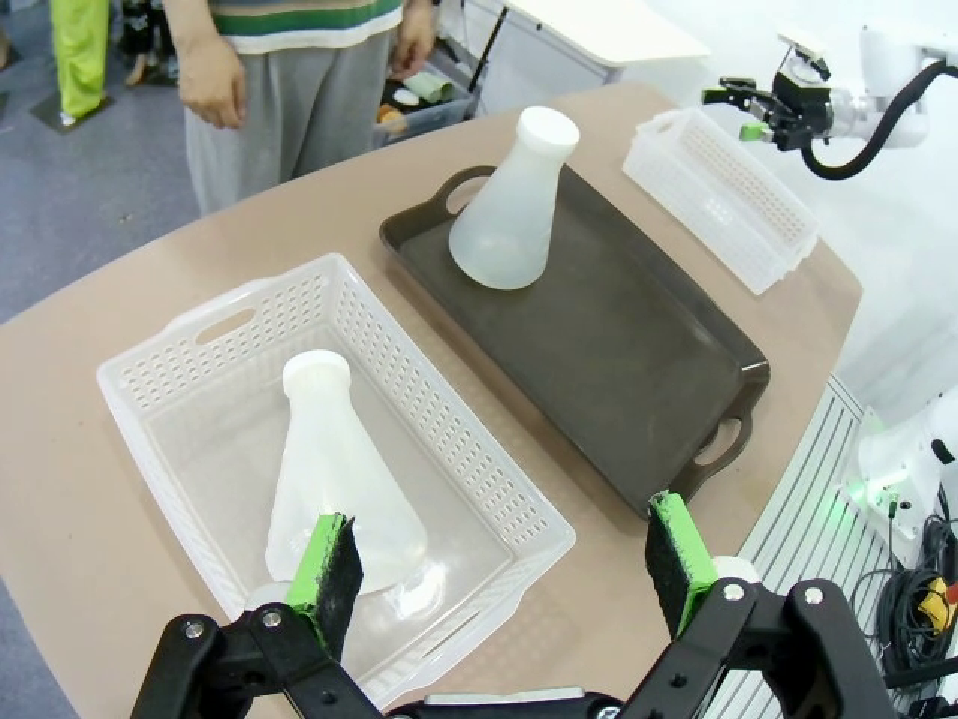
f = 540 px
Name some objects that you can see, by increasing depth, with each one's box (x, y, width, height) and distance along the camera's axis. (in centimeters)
- white plastic flask: [265, 351, 162, 242]; 34.0 cm
- white plastic basket: [97, 255, 478, 452]; 39.5 cm
- white plastic flask: [449, 106, 130, 183]; 49.8 cm
- dark brown tray: [380, 168, 391, 349]; 54.8 cm
- white plastic basket: [623, 108, 196, 187]; 78.5 cm

